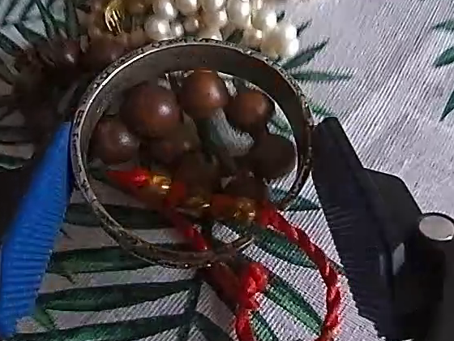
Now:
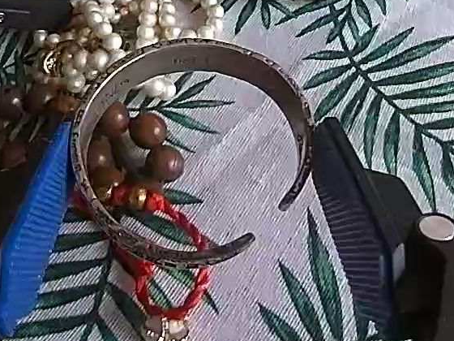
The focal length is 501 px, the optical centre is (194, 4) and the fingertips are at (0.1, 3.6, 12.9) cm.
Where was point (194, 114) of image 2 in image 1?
[306, 89]
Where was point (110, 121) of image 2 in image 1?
[196, 96]
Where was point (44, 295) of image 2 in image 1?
[107, 326]
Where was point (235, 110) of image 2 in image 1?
[355, 88]
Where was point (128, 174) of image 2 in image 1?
[220, 166]
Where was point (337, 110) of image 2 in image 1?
out of view
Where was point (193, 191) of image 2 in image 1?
[307, 193]
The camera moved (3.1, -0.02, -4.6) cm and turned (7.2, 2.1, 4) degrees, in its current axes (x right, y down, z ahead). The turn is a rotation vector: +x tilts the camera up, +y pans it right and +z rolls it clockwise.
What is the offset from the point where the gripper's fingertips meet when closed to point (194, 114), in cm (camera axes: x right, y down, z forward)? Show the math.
Match in image 1: (306, 89)
Lens distortion: small
With the camera's turn undone = (306, 89) rotated by (-7.2, -2.1, -4) degrees = (298, 147)
Disparity in x = 298 - 194 = 104 px
Pixels from centre = 298 - 194 = 104 px
Depth = (focal length * move right - pixels from centre * move ahead) / disparity = (501 * 3.1 - 104 * (-4.6)) / 104 = (1553.1 - (-478.4)) / 104 = 2031.5 / 104 = 19.5 cm
Right of the camera = (x - centre x) * depth / focal length = (194 - 194) * 19.5 / 501 = 0.0 cm
Down from the camera = (y - centre y) * depth / focal length = (114 - 4) * 19.5 / 501 = 4.3 cm
Offset = (right, down, depth) - fingertips = (0.0, 4.3, 19.5) - (0.1, 3.6, 12.9) = (-0.1, 0.7, 6.6) cm
If I closed now, would that point be between the fingertips? no
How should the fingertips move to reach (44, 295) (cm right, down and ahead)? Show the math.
Match in image 1: (107, 326)
Lens distortion: large, but it mostly cancels out here
With the camera's turn undone = (107, 326) rotated by (-7.2, -2.1, -4) degrees = (106, 433)
Disparity in y = 433 - 295 = 138 px
Pixels from centre = 433 - 4 = 429 px
Depth = (focal length * move down - pixels from centre * move ahead) / disparity = (501 * (-0.02) - 429 * (-4.6)) / 138 = (-10.02 - (-1973.4)) / 138 = 1963.38 / 138 = 14.2 cm
Right of the camera ≈ -5.0 cm
Down from the camera ≈ 9.8 cm
Offset = (right, down, depth) - fingertips = (-5.0, 9.8, 14.2) - (0.1, 3.6, 12.9) = (-5.1, 6.2, 1.3) cm
If I closed now, would that point be between the fingertips? no
